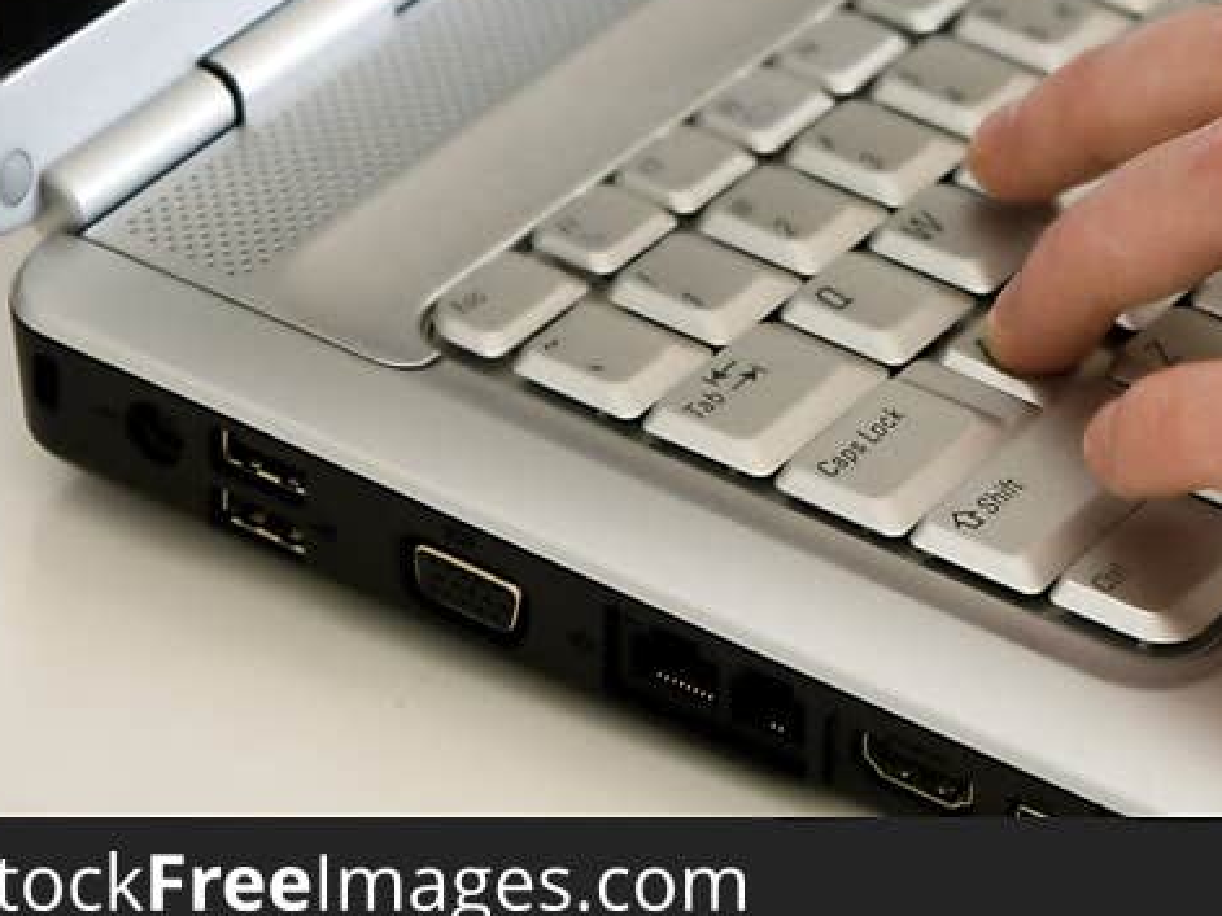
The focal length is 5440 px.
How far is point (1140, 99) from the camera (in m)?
0.741
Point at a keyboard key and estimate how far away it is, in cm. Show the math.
Position in the image: (898, 450)
Edge pixels: (792, 496), (1013, 398)
Span in pixels = √((1013 - 792)² + (496 - 398)²) = 242 px
Physical span ≈ 3.1 cm
Depth = focal length × physical span / span in pixels = 5440 × 3.1 / 242 = 69.7 cm
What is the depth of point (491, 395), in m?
0.713
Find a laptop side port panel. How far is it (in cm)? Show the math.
Position in the image: (507, 592)
Edge pixels: (24, 382), (1098, 810)
Span in pixels = √((1098 - 24)² + (810 - 382)²) = 1156 px
Physical span ≈ 14.9 cm
Depth = focal length × physical span / span in pixels = 5440 × 14.9 / 1156 = 70.1 cm
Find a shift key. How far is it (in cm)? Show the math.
Position in the image: (1028, 502)
Edge pixels: (966, 569), (1111, 393)
Span in pixels = √((1111 - 966)² + (569 - 393)²) = 228 px
Physical span ≈ 2.9 cm
Depth = focal length × physical span / span in pixels = 5440 × 2.9 / 228 = 69.2 cm
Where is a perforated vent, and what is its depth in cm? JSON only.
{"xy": [444, 68], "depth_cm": 77.3}
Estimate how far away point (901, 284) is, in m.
0.736
